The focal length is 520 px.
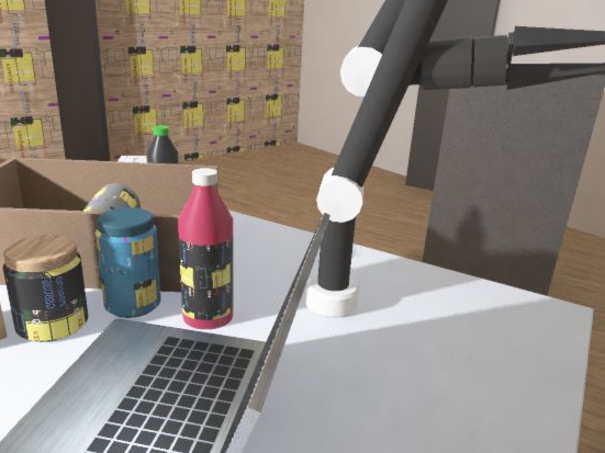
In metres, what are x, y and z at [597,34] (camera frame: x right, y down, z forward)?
(0.314, -0.204, 0.571)

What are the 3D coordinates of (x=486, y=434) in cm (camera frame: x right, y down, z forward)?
(19.0, 21.5, 54.3)

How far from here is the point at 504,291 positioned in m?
0.831

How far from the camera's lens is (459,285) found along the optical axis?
0.839 m

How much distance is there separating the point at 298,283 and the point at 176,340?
281mm

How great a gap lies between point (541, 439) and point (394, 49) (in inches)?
17.60

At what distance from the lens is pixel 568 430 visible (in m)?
0.557

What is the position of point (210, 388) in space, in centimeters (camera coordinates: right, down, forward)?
(-10.0, 17.6, 56.2)

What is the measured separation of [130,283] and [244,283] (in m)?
0.189

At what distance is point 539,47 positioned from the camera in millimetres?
581

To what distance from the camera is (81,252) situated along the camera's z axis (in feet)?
2.438

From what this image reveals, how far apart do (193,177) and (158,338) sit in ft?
0.672

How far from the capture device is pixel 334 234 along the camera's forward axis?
69.7cm

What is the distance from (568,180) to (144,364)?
1.786 meters

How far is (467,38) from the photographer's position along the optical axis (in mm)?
621

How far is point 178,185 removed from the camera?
3.178ft

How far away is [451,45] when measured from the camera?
61.9 centimetres
